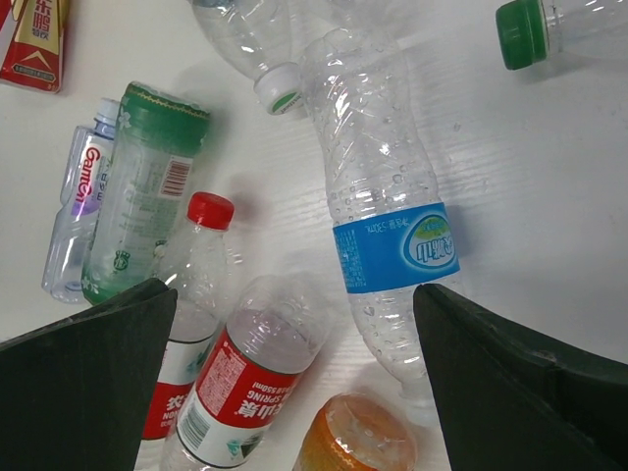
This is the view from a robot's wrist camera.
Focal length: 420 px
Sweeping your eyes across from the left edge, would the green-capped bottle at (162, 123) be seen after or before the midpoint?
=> before
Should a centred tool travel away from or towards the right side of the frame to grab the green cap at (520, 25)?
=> towards
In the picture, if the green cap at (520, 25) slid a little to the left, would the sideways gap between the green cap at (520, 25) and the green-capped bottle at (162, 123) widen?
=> no
